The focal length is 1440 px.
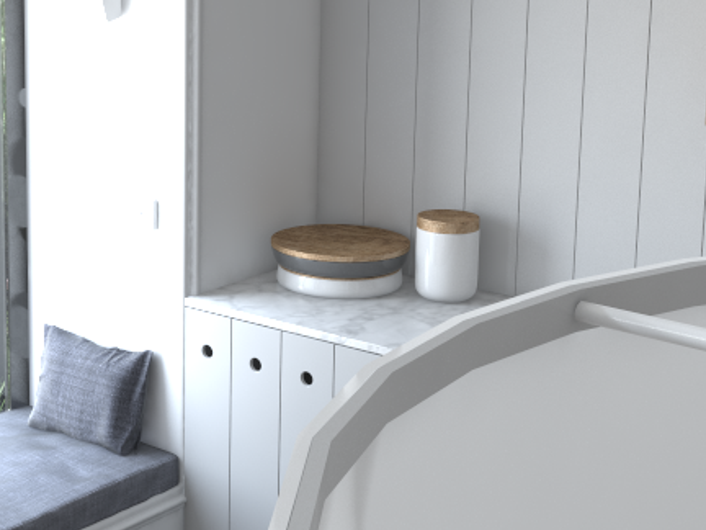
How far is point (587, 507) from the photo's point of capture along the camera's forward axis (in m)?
0.38

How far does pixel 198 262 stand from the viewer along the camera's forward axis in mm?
3672

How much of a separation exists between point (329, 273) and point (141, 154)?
57 centimetres

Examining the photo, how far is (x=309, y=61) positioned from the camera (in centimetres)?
395

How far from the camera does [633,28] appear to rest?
3.48 metres

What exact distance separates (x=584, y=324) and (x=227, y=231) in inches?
135

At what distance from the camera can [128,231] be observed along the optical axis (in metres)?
3.75

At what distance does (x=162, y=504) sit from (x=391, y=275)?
0.83 m

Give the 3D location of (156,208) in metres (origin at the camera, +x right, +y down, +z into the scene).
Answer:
(-0.50, -0.14, 3.67)

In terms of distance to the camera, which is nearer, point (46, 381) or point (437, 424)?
point (437, 424)

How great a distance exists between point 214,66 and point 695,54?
1.12 m

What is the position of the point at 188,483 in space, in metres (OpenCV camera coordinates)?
(-0.42, 0.56, 3.78)

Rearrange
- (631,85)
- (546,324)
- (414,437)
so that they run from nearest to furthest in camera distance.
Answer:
(414,437) < (546,324) < (631,85)

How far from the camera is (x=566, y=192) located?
3659 mm

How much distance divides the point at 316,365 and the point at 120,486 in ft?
1.95

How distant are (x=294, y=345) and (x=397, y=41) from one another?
889mm

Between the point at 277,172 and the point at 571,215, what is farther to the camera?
the point at 277,172

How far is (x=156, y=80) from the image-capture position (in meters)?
3.59

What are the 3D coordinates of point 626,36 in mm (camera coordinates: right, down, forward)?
(629, -536, 3494)

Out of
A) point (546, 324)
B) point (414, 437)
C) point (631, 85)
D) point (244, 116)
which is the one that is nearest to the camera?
point (414, 437)

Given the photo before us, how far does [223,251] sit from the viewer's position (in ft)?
12.4

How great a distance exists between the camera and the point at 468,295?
3.71 meters

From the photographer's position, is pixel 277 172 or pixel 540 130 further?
pixel 277 172
